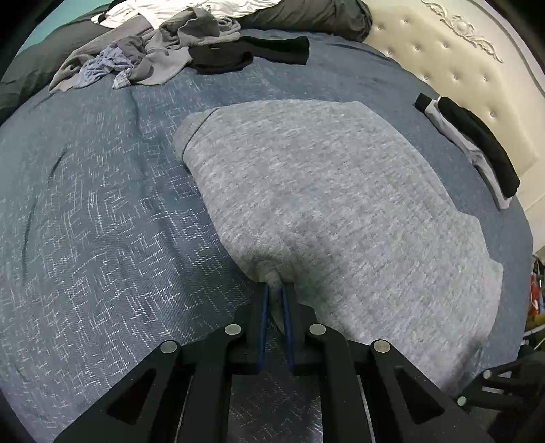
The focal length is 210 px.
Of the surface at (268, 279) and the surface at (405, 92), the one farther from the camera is the surface at (405, 92).
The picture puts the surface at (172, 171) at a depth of 15.8 cm.
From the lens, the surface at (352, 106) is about 19.1 cm away.
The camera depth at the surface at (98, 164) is 14.4 cm.
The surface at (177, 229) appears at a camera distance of 13.8 cm.
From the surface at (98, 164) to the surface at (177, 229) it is 12.3 cm.
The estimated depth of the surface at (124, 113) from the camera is 18.2 cm.
